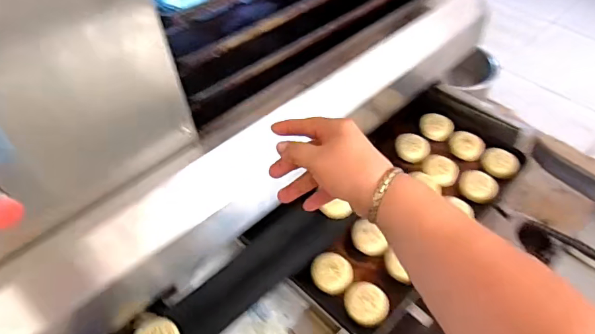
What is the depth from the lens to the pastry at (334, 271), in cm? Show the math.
Edge pixels: (310, 273), (353, 273)
Actual span across the view: about 8.3 cm
Apparent span = 353 - 310 = 43 px
Focal length: about 460 px
Depth = focal length * actual span / apparent span = 460 * 8.3 / 43 = 88.8 cm
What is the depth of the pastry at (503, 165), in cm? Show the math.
Edge pixels: (482, 154), (518, 172)
Actual span across the view: about 9.2 cm
Apparent span = sqrt((518 - 482)^2 + (172 - 154)^2) = 40 px
Depth = focal length * actual span / apparent span = 460 * 9.2 / 40 = 105.8 cm
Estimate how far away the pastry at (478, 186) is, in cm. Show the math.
Edge pixels: (458, 186), (499, 187)
Actual span across the view: about 9.2 cm
Apparent span = sqrt((499 - 458)^2 + (187 - 186)^2) = 41 px
Depth = focal length * actual span / apparent span = 460 * 9.2 / 41 = 103.2 cm
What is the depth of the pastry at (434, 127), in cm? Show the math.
Edge pixels: (419, 127), (454, 127)
Actual span across the view: about 8.9 cm
Apparent span = 454 - 419 = 35 px
Depth = focal length * actual span / apparent span = 460 * 8.9 / 35 = 117.0 cm
